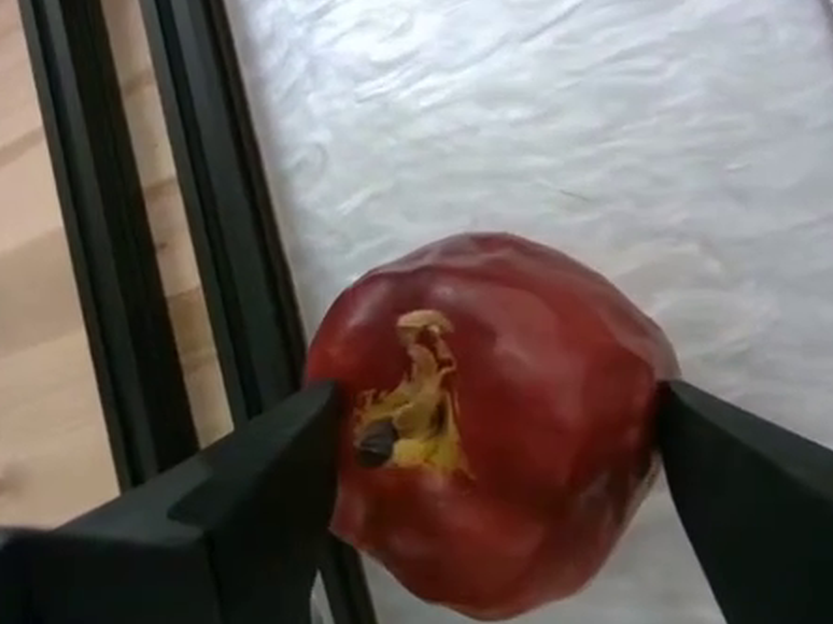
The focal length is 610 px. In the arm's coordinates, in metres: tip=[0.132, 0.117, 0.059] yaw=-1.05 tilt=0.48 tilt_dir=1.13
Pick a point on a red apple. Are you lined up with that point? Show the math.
Red apple: pixel (480, 447)
Spot straight below the gripper: (503, 406)
Error right in the image ~ 0.000 m
Error up in the image ~ -0.004 m
Image right, in the arm's axes = (cos(yaw), sin(yaw)) = (cos(-1.05), sin(-1.05)) = (0.498, -0.867)
Image up, in the arm's axes = (-sin(yaw), cos(yaw)) = (0.867, 0.498)
Move = error right * image right + error up * image up = 0.000 * (0.498, -0.867) + (-0.004) * (0.867, 0.498) = (-0.003, -0.002) m
Target = tip + move = (0.132, 0.117) + (-0.003, -0.002) = (0.129, 0.115) m
Distance to move = sqrt((-0.003)**2 + (-0.002)**2) = 0.004 m
Lined up (within 0.02 m)? 0.004 < 0.02, so yes
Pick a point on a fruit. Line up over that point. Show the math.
Fruit: pixel (350, 434)
Spot straight below the gripper: (503, 406)
Error right in the image ~ -0.023 m
Error up in the image ~ -0.003 m
Image right, in the arm's axes = (cos(yaw), sin(yaw)) = (cos(-1.05), sin(-1.05)) = (0.498, -0.867)
Image up, in the arm's axes = (-sin(yaw), cos(yaw)) = (0.867, 0.498)
Move = error right * image right + error up * image up = -0.023 * (0.498, -0.867) + (-0.003) * (0.867, 0.498) = (-0.014, 0.018) m
Target = tip + move = (0.132, 0.117) + (-0.014, 0.018) = (0.118, 0.135) m
Distance to move = sqrt((-0.014)**2 + 0.018**2) = 0.023 m
Lined up to begin with (within 0.02 m)? 0.023 >= 0.02, so no
